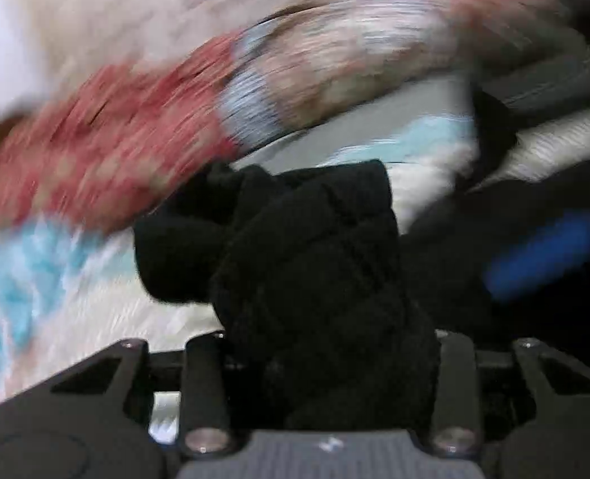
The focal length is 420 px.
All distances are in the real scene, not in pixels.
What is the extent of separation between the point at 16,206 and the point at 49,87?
0.812 m

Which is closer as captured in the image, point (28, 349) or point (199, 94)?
point (28, 349)

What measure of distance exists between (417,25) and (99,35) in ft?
3.697

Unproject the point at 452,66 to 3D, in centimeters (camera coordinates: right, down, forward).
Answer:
(25.4, -28.3, 61.3)

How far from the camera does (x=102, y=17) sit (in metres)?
1.176

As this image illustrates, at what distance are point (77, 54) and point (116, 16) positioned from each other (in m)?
0.198

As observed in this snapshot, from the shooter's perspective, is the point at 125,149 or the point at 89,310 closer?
the point at 89,310

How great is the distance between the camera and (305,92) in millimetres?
630

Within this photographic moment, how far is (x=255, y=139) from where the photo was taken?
65.5 centimetres

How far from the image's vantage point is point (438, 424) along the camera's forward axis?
6.4cm

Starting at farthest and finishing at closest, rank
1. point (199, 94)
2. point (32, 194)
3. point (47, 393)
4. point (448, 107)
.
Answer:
point (199, 94), point (32, 194), point (448, 107), point (47, 393)

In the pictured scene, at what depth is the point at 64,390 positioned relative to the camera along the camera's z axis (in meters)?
0.078

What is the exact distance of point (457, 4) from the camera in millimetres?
561

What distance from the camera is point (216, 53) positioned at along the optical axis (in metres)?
0.921

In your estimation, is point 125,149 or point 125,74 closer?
point 125,149

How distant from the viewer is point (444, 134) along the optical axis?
40.9 cm

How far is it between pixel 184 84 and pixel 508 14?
2.372 feet

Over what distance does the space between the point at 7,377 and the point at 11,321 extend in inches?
3.61

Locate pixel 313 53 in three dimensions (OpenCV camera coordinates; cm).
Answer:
(2.7, -30.4, 63.9)

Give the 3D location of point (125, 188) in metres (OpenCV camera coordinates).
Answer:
(-0.297, -0.085, 0.689)

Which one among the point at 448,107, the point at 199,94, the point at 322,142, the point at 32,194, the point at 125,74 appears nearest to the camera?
the point at 448,107

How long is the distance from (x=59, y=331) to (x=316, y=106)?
1.635ft

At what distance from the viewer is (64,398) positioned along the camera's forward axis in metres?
0.069
